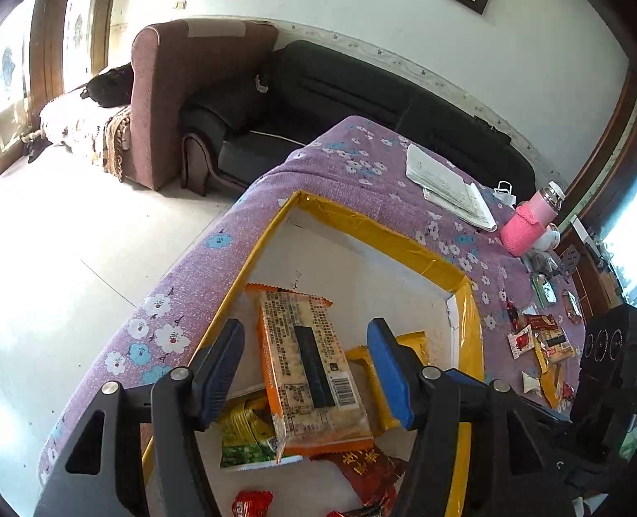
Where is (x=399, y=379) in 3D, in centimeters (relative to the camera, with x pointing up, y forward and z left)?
(-4.0, 7.5, -2.8)

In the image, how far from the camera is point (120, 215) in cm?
101.4

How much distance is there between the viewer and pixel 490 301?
0.318 m

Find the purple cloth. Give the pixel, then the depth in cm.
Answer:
[359,173], 37.9 cm

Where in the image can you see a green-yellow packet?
[243, 437]

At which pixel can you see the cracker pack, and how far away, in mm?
[313, 367], 147 mm

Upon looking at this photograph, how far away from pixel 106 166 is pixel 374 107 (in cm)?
160.7

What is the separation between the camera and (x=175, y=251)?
1.033m

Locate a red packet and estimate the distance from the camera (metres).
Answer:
[367,470], 0.119 metres

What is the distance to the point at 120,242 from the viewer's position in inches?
36.83

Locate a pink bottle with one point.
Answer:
(532, 222)

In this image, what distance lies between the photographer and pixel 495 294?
1.089 ft

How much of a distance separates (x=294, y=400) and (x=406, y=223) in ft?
0.930

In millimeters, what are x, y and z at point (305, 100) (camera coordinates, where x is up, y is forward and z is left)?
(893, 1244, 61)

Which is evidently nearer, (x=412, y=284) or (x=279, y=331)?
(x=279, y=331)

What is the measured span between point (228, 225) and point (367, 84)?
137.7 centimetres

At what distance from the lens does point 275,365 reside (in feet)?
0.451

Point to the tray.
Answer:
(466, 276)

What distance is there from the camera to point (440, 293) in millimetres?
278

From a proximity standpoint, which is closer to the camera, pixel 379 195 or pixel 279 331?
pixel 279 331

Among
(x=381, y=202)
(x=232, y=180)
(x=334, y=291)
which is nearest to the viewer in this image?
(x=334, y=291)

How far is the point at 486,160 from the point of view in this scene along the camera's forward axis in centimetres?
121.8

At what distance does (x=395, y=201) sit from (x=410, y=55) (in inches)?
58.87
